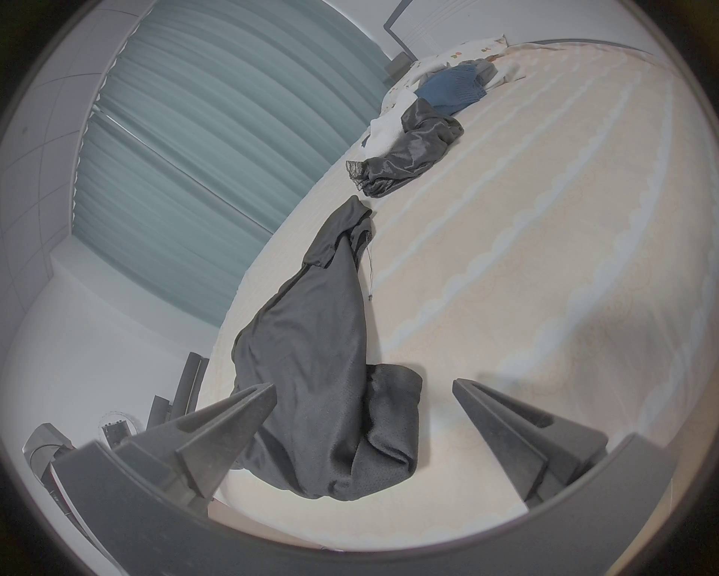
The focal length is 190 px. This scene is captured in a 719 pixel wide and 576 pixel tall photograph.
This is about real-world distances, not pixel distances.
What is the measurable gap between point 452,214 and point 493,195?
4.6cm

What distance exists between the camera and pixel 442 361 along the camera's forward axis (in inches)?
4.94

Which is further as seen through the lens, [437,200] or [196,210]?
[196,210]

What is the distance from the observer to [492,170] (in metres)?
0.170

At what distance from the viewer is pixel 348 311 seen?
0.213 metres

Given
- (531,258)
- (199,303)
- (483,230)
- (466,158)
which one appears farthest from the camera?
(199,303)

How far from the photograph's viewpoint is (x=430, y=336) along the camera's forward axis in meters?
0.142

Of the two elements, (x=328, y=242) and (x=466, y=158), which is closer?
(x=466, y=158)

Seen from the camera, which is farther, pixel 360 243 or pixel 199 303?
pixel 199 303

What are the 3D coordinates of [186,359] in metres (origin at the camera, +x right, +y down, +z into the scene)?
(-2.040, 0.836, 1.736)

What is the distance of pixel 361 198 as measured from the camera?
1.295 feet

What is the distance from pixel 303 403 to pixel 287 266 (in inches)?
16.39

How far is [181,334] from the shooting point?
1.805m

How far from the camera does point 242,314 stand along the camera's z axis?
2.333ft

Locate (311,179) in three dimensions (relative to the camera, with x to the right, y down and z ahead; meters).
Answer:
(-0.385, -0.876, 1.405)

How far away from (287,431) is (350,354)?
13.1cm

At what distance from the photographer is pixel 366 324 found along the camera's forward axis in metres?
0.199

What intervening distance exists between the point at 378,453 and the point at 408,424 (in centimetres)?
3.0

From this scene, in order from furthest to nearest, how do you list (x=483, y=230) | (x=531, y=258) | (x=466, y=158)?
1. (x=466, y=158)
2. (x=483, y=230)
3. (x=531, y=258)

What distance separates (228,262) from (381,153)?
1.950m

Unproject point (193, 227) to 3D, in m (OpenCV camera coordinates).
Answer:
(-1.537, -0.564, 1.414)

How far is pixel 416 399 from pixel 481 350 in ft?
0.176

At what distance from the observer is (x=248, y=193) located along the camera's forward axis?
137.0 centimetres
